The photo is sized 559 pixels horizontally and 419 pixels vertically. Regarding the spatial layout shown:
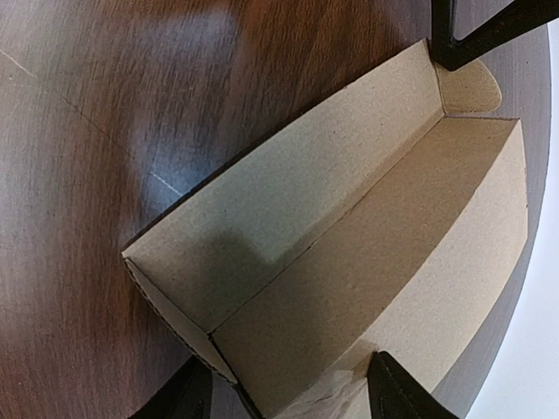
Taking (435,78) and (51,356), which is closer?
(51,356)

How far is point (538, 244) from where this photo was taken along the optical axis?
36.3 cm

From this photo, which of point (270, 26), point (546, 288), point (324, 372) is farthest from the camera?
point (546, 288)

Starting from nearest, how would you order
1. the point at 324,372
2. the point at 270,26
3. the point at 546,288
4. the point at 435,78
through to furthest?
the point at 324,372 < the point at 270,26 < the point at 435,78 < the point at 546,288

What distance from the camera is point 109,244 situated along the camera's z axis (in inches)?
3.55

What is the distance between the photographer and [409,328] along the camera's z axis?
96mm

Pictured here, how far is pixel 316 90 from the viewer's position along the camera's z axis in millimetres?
116

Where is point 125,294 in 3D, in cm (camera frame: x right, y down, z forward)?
(-5.4, 3.0, 9.5)

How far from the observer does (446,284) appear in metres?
0.104

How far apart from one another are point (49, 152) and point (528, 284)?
58.1cm

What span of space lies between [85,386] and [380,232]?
0.133 meters

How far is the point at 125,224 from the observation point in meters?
0.092

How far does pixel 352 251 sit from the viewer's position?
4.46 inches

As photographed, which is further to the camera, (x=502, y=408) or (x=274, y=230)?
(x=502, y=408)

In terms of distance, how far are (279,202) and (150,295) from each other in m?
0.057

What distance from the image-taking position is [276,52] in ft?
0.346

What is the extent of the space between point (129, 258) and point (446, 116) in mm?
174

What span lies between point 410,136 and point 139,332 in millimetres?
149

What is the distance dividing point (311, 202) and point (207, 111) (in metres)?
0.052

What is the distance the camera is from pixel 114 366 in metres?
0.095

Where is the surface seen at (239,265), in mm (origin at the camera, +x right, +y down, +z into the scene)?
(-15, 21, 110)

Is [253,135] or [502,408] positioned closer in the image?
[253,135]

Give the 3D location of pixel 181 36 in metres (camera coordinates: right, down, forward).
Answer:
(-0.033, -0.058, 0.088)
